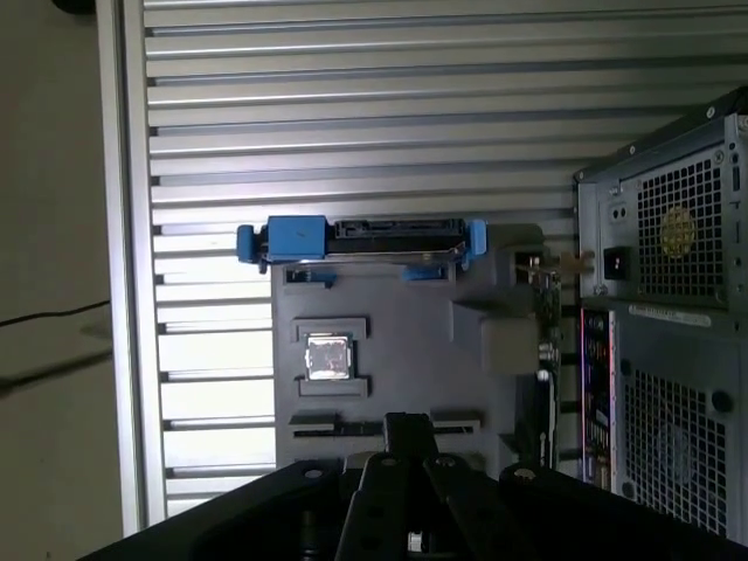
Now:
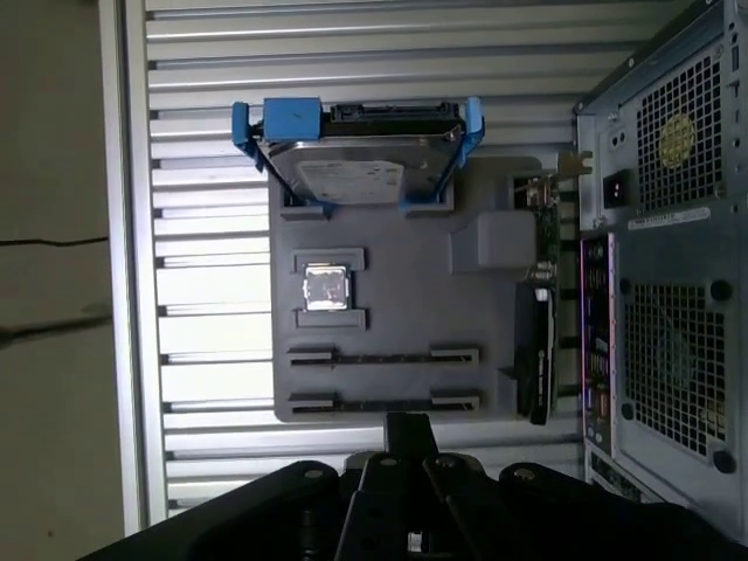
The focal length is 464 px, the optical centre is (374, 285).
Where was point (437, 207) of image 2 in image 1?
[439, 281]
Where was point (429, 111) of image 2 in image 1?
[434, 228]
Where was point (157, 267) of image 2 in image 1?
[159, 333]
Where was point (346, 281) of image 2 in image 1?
[348, 350]
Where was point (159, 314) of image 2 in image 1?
[161, 380]
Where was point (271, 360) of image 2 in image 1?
[274, 426]
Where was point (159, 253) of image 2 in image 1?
[161, 319]
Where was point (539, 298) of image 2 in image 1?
[540, 378]
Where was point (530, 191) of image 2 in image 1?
[531, 272]
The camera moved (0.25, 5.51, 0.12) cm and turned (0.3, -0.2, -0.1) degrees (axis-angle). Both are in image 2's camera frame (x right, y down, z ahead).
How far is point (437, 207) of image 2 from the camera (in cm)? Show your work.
Match in image 1: (439, 281)
Lens distortion: small
With the camera's turn undone = (439, 281) rotated by (-0.3, 0.2, 0.1) degrees = (441, 284)
Shift in y = 284 - 207 = 77 px
Pixels from centre = 284 - 285 = -1 px
Depth = (focal length * move down - pixels from centre * move ahead) / shift = (464 * 5.51 - (-1) * 0.12) / 77 = (2556.64 - (-0.12)) / 77 = 2556.76 / 77 = 33.2 cm
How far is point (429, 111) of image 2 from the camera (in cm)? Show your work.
Match in image 1: (434, 228)
Lens distortion: small
With the camera's turn undone = (434, 228) rotated by (-0.3, 0.2, 0.1) degrees = (436, 231)
Shift in y = 231 - 111 = 120 px
Pixels from centre = 231 - 285 = -54 px
Depth = (focal length * move down - pixels from centre * move ahead) / shift = (464 * 5.51 - (-54) * 0.12) / 120 = (2556.64 - (-6.48)) / 120 = 2563.12 / 120 = 21.4 cm
